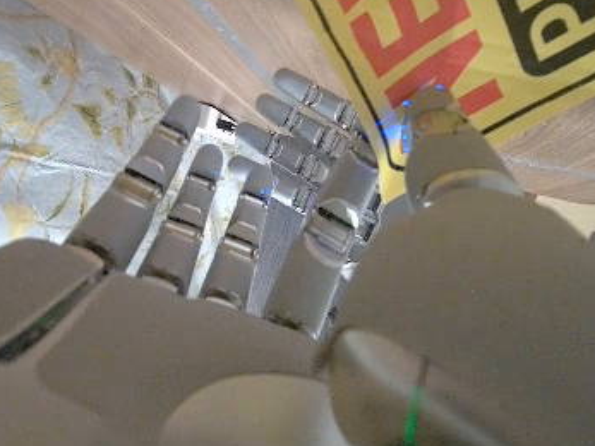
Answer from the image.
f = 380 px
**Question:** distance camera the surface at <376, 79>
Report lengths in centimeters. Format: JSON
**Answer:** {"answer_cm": 13.6}

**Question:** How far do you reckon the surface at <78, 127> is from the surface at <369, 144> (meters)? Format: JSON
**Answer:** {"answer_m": 0.457}

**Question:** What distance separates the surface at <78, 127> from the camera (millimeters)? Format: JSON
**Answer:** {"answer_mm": 466}

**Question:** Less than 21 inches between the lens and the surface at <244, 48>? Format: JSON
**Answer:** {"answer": true}

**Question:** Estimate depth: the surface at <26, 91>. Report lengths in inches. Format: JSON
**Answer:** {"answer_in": 15.5}

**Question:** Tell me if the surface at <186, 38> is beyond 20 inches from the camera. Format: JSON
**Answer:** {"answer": false}

